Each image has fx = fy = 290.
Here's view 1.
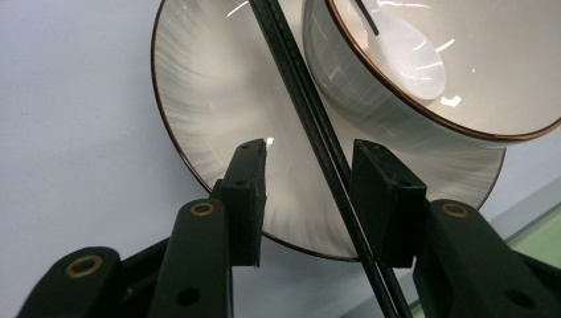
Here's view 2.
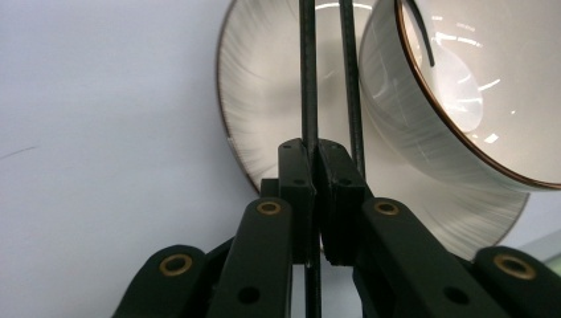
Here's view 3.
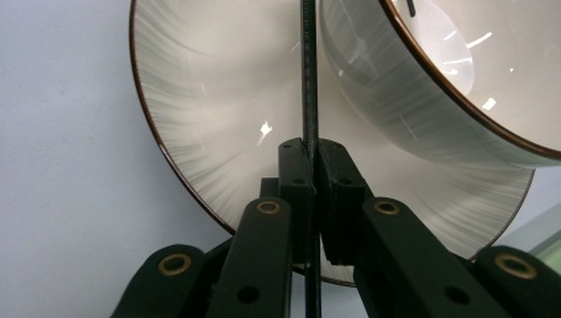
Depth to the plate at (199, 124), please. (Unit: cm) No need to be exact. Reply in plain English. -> In this image, the depth of the plate at (199, 124) is roughly 11 centimeters.
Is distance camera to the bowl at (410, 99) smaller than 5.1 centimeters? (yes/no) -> no
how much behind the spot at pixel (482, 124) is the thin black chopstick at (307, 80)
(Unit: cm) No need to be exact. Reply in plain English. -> The difference in camera distance, the thin black chopstick at (307, 80) minus the spot at pixel (482, 124), is 3 centimeters.
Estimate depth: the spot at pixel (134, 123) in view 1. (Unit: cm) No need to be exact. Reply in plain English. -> The distance between the lens and the spot at pixel (134, 123) in view 1 is 14 centimeters.
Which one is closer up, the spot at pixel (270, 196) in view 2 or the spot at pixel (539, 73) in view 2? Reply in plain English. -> Comparing the spot at pixel (270, 196) in view 2 with the spot at pixel (539, 73) in view 2, the nearer to the camera is the spot at pixel (270, 196) in view 2.
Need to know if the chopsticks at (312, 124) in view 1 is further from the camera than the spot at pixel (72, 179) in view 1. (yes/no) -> no
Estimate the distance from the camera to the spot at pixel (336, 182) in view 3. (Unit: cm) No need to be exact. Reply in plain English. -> The spot at pixel (336, 182) in view 3 lies at roughly 8 centimeters from the camera.
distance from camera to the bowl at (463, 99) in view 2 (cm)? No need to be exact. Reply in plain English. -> By my estimate, the bowl at (463, 99) in view 2 is 16 centimeters from the camera.
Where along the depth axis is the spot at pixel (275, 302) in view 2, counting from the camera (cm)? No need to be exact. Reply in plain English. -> Measured from the camera, the spot at pixel (275, 302) in view 2 is 5 centimeters away.
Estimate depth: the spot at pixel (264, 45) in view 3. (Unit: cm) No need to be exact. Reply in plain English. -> Looking through the camera, the spot at pixel (264, 45) in view 3 is about 13 centimeters away.
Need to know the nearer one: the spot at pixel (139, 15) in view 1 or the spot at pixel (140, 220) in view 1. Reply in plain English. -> Between the spot at pixel (140, 220) in view 1 and the spot at pixel (139, 15) in view 1, the nearer to the camera turns out to be the spot at pixel (140, 220) in view 1.
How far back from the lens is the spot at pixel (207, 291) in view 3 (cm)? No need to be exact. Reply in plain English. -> The distance from the camera to the spot at pixel (207, 291) in view 3 is 6 centimeters.
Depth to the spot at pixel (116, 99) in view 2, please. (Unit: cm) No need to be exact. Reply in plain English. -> The estimated depth of the spot at pixel (116, 99) in view 2 from the camera is 14 centimeters.
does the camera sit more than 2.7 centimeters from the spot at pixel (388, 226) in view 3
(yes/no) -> yes
